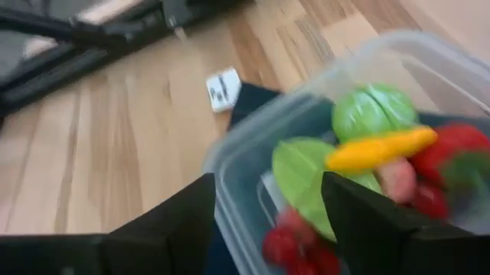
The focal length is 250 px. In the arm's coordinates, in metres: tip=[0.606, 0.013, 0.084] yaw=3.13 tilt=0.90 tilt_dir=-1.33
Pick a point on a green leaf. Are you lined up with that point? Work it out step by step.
Green leaf: at (302, 179)
Where the gripper would land if it went straight down: (288, 208)
Offset right in the image ≈ 0.010 m
Offset up in the image ≈ 0.015 m
Image right, in the arm's axes = (cos(yaw), sin(yaw)) = (cos(3.13), sin(3.13)) = (-1.000, 0.012)
Image up, in the arm's axes = (-sin(yaw), cos(yaw)) = (-0.012, -1.000)
Move = offset right * image right + offset up * image up = 0.010 * (-1.000, 0.012) + 0.015 * (-0.012, -1.000) = (-0.010, -0.015) m
Goal = tip + move = (0.606, 0.013) + (-0.010, -0.015) = (0.596, -0.002) m
Distance to move = sqrt((-0.010)^2 + (-0.015)^2) = 0.018 m
Lined up (within 0.02 m)? 0.018 < 0.02, so yes
